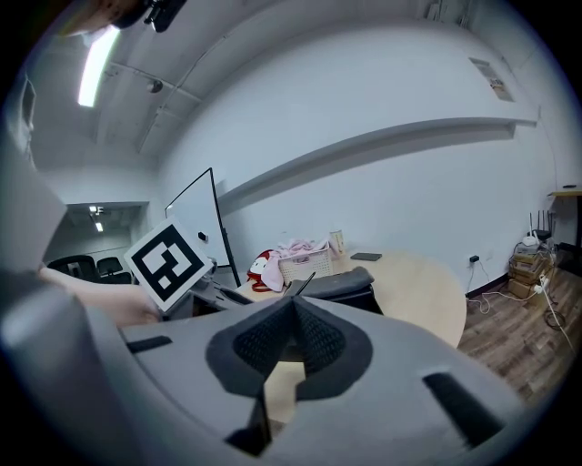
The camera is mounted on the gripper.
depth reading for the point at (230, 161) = 114 centimeters
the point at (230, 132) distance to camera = 111 centimeters
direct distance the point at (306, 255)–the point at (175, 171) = 228 centimeters
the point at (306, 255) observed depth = 55 centimeters
